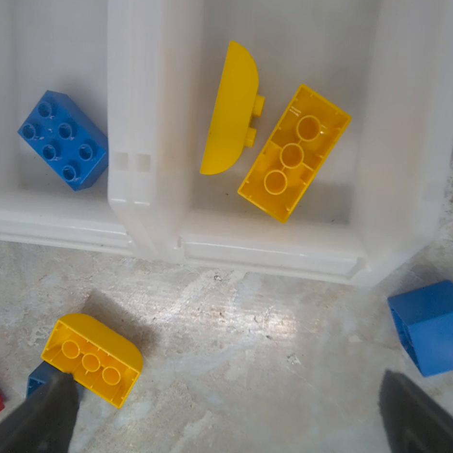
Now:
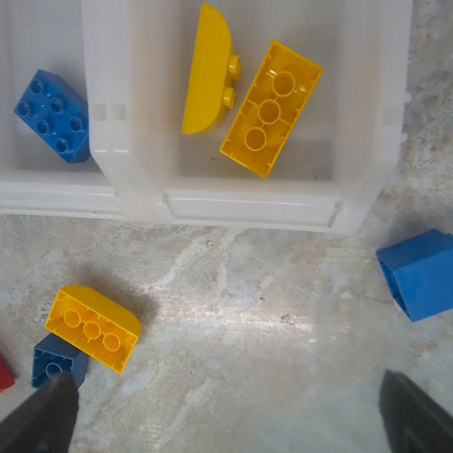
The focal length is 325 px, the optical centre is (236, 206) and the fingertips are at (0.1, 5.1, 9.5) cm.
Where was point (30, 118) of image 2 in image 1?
[36, 142]
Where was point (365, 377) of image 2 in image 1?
[367, 419]
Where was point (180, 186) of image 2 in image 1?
[195, 229]
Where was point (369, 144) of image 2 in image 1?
[405, 213]
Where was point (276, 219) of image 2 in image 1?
[293, 267]
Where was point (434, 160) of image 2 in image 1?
out of view
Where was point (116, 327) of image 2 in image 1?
[117, 361]
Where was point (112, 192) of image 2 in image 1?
[123, 231]
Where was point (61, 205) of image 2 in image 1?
[66, 236]
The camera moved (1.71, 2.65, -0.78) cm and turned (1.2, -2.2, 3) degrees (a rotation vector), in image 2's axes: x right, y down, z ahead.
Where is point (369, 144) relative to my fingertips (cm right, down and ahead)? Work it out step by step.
Same point in image 1: (405, 213)
Lens distortion: small
Without the rotation = (405, 213) rotated by (-1.2, 2.2, -3) degrees = (422, 211)
Parallax in y = 211 − 144 = 67 px
Pixels from centre = 211 − 206 = 5 px
Depth = (focal length × move down − pixels from centre × move ahead) / parallax = (325 × 2.65 − 5 × (-0.78)) / 67 = (861.25 − (-3.9)) / 67 = 865.15 / 67 = 12.9 cm
Right of the camera ≈ 5.3 cm
Down from the camera ≈ -2.3 cm
Offset = (right, down, depth) − fingertips = (5.3, -2.3, 12.9) − (0.1, 5.1, 9.5) = (5.2, -7.4, 3.4) cm
Would the fingertips close on that exact spot? no
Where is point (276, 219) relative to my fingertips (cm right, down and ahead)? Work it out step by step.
Same point in image 1: (293, 267)
Lens distortion: small
Without the rotation = (293, 267) rotated by (-1.2, 2.2, -3) degrees = (310, 271)
Parallax in y = 271 − 219 = 52 px
Pixels from centre = 271 − 206 = 65 px
Depth = (focal length × move down − pixels from centre × move ahead) / parallax = (325 × 2.65 − 65 × (-0.78)) / 52 = (861.25 − (-50.7)) / 52 = 911.95 / 52 = 17.5 cm
Right of the camera = (x − centre x) × depth / focal length = (276 − 236) × 17.5 / 325 = 2.2 cm
Down from the camera = (y − centre y) × depth / focal length = (219 − 206) × 17.5 / 325 = 0.7 cm
Offset = (right, down, depth) − fingertips = (2.2, 0.7, 17.5) − (0.1, 5.1, 9.5) = (2.1, -4.4, 8.0) cm
Would the fingertips close on that exact spot? no
